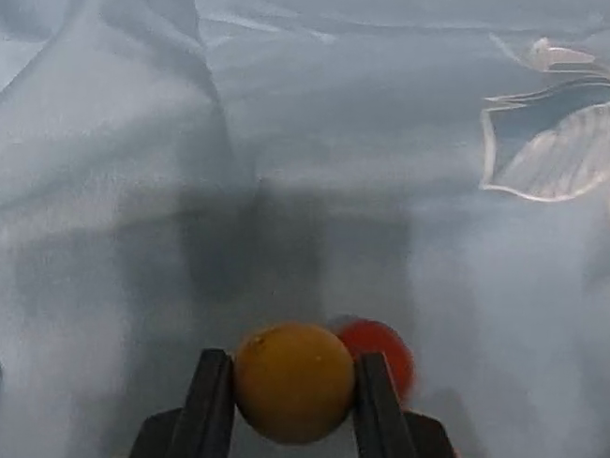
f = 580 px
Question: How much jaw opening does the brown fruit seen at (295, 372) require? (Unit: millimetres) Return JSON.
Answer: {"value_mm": 23}

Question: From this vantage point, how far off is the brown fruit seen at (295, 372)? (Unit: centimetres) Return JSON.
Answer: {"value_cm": 10.8}

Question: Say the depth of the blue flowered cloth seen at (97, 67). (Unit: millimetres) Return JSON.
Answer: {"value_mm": 195}

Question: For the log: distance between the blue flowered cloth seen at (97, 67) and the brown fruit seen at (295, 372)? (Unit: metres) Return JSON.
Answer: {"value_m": 0.142}

